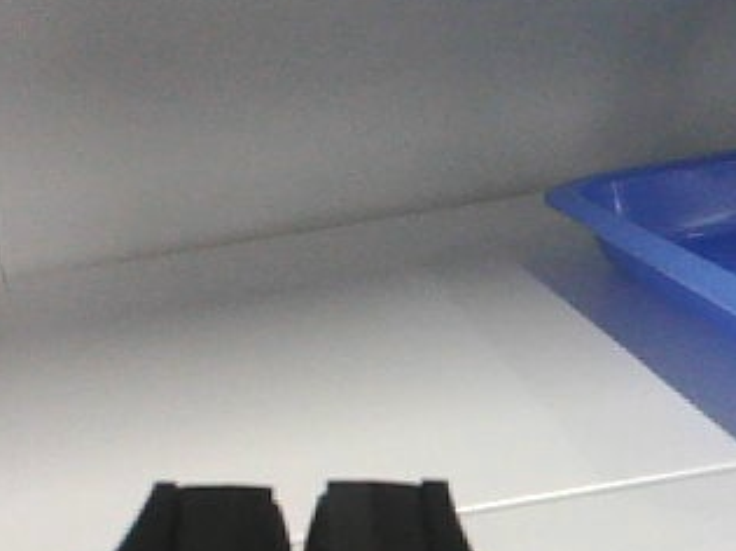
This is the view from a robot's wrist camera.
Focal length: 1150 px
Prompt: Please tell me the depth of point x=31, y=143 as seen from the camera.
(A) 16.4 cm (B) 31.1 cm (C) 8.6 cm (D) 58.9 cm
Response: (D)

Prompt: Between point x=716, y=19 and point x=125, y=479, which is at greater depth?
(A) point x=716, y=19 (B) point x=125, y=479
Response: (A)

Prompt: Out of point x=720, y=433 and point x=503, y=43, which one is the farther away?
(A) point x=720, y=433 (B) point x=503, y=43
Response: (B)

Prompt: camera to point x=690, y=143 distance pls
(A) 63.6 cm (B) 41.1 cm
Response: (A)

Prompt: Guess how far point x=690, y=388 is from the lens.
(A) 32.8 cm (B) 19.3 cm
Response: (A)

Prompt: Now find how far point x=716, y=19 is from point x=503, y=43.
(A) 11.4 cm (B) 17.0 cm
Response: (A)

